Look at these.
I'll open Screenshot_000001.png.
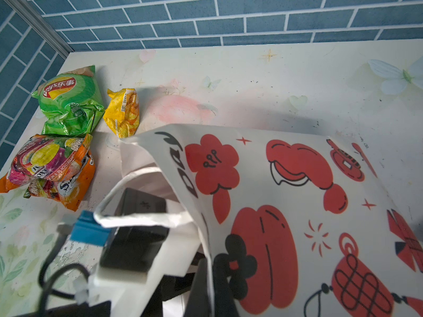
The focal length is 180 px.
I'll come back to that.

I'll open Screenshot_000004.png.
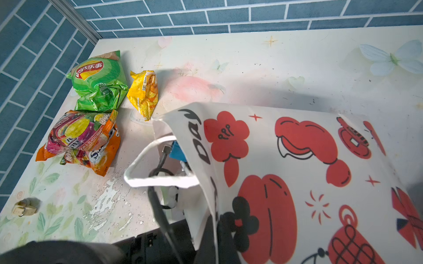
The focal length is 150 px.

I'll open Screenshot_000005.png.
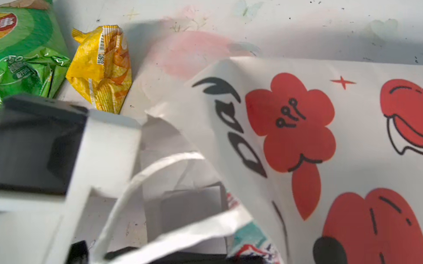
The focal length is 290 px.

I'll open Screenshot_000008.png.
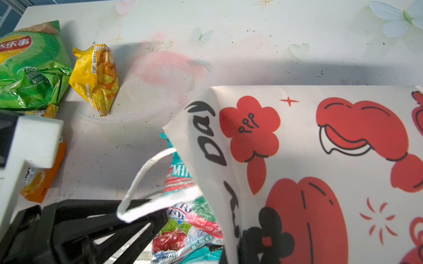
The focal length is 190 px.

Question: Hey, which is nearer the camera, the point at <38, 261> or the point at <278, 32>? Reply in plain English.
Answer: Out of the point at <38, 261> and the point at <278, 32>, closest to the camera is the point at <38, 261>.

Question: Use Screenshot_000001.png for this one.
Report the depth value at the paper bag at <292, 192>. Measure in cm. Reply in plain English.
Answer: The distance between the lens and the paper bag at <292, 192> is 14.8 cm.

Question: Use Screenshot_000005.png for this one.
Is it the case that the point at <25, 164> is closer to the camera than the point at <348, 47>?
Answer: Yes

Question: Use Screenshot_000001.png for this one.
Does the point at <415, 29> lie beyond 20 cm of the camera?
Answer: Yes

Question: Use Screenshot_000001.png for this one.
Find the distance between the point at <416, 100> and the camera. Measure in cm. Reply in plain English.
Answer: By my estimate, the point at <416, 100> is 31.7 cm from the camera.

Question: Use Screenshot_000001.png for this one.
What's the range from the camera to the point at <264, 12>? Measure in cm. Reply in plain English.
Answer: The point at <264, 12> appears at a camera distance of 39.8 cm.

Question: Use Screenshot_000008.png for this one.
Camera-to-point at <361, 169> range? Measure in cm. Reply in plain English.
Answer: By my estimate, the point at <361, 169> is 11.7 cm from the camera.

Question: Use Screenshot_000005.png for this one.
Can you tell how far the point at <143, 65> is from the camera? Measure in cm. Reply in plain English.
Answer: The distance from the camera to the point at <143, 65> is 45.1 cm.

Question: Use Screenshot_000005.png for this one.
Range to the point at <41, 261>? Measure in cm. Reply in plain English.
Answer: The distance from the camera to the point at <41, 261> is 12.7 cm.

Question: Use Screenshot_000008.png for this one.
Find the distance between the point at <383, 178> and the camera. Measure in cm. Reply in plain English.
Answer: Relative to the camera, the point at <383, 178> sits at a depth of 11.3 cm.

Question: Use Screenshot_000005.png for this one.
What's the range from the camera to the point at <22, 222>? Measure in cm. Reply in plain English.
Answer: Seen from the camera, the point at <22, 222> lies at a depth of 12.6 cm.

